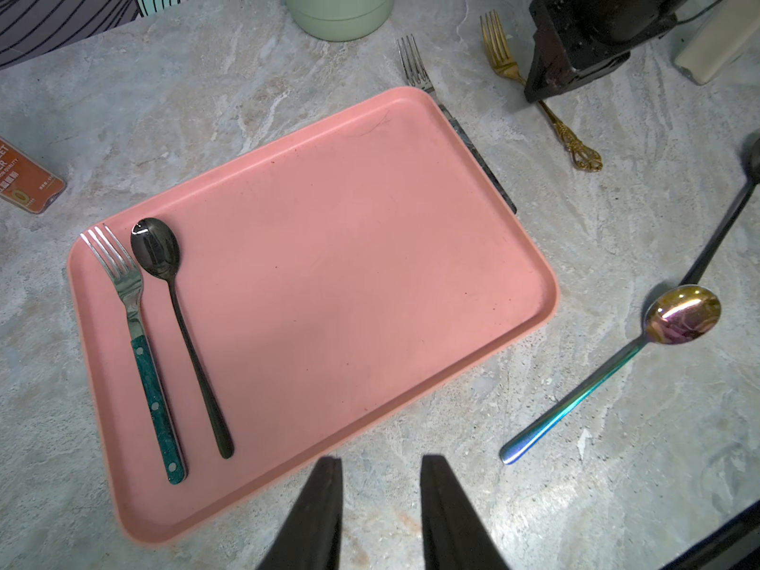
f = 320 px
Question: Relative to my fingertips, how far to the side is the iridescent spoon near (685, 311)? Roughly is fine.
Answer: That's 24 cm right.

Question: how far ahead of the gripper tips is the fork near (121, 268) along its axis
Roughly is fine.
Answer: About 21 cm along the axis.

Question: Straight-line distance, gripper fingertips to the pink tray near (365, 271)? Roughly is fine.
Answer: About 21 cm from the pink tray.

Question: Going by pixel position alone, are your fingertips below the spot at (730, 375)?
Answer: Yes.

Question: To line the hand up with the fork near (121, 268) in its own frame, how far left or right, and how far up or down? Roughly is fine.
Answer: Go 24 cm left and 3 cm down.

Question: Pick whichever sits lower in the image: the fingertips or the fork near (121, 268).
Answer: In the image, the fingertips appear lower than the fork near (121, 268).

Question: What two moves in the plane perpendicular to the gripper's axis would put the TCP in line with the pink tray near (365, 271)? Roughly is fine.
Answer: You'd move 1 cm left and 3 cm down.

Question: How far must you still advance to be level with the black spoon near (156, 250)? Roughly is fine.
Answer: I'd say 21 cm.

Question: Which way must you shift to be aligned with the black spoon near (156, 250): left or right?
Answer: That's left.

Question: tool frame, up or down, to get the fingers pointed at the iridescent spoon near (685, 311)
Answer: Go down.

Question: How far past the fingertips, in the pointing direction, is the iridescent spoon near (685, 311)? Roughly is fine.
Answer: 16 cm.

